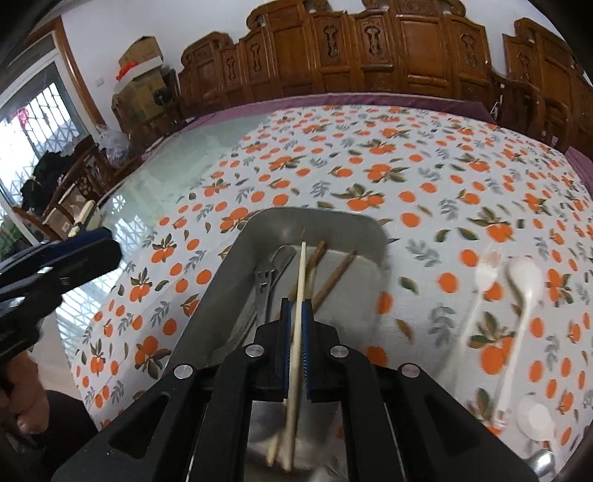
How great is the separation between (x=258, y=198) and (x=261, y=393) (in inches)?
10.98

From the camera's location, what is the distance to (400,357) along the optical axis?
0.15 metres

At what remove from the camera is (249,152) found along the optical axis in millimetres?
432

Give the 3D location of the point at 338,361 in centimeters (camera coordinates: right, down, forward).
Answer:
(1.5, 3.9, 7.3)

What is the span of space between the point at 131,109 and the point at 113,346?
1.98 meters

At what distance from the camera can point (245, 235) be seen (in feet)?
0.66

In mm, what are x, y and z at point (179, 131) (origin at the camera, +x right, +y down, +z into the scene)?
(-842, -865, 1341)

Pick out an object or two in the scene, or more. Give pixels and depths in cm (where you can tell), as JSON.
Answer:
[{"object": "small white spoon", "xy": [533, 415]}, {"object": "white plastic fork", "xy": [482, 282], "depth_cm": 15.7}, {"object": "metal fork", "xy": [262, 289], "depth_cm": 21.7}, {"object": "pale wooden chopstick", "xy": [302, 273]}, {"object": "metal tray", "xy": [208, 297], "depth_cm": 16.7}]

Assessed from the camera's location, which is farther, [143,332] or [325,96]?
[325,96]

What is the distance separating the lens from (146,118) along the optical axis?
1316 mm

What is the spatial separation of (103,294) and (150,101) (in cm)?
180.8

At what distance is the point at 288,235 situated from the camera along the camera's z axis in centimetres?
23.2

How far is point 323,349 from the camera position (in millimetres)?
83

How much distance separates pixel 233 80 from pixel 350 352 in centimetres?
167.3

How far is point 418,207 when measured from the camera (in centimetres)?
23.4

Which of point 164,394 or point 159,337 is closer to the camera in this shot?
point 164,394

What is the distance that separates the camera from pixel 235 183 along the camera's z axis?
1.194 ft

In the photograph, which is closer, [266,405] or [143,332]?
[266,405]
